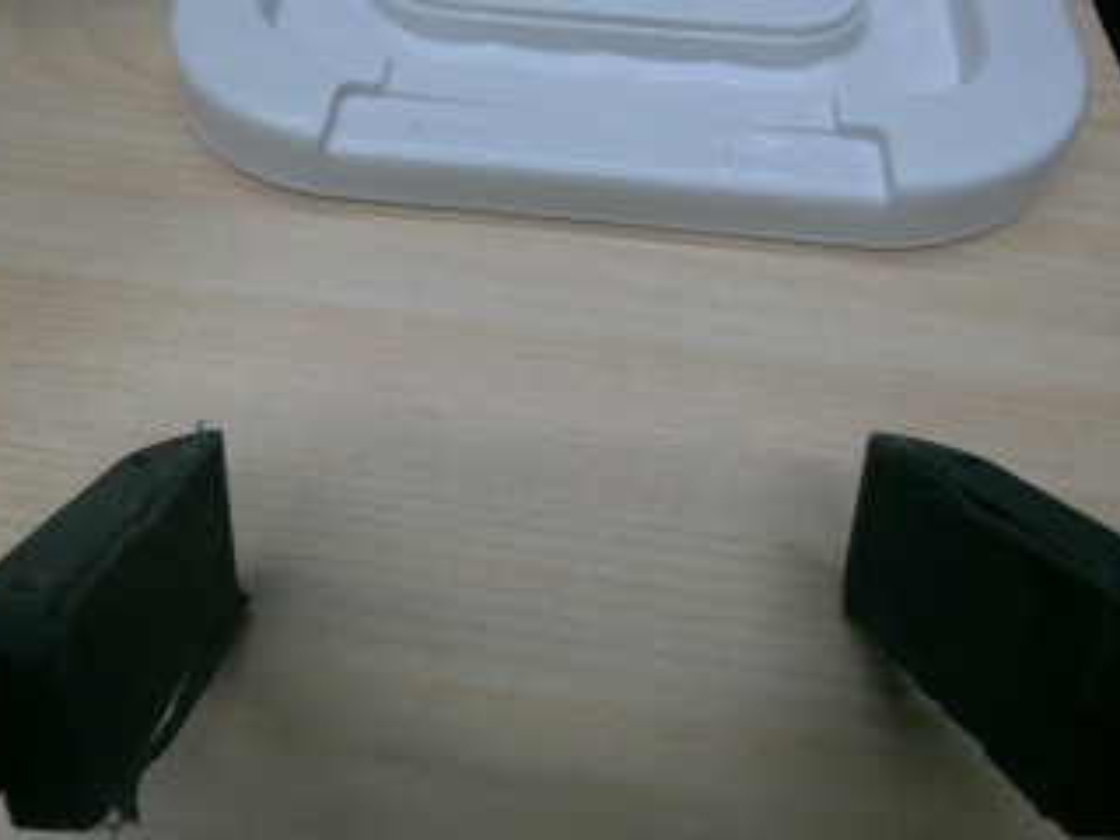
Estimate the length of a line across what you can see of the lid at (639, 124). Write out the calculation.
Real span ≈ 15.2 cm
Edges: (190, 124), (1079, 124)
Span in pixels = 1079 - 190 = 889 px
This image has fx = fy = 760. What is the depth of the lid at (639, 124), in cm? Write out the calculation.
Depth = focal length × real span / span in pixels = 760 × 15.2 / 889 = 13.0 cm
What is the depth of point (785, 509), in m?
0.106
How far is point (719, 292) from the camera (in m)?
0.124
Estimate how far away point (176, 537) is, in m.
0.070
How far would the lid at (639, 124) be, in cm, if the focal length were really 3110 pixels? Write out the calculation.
Depth = focal length × real span / span in pixels = 3110 × 15.2 / 889 = 53.2 cm
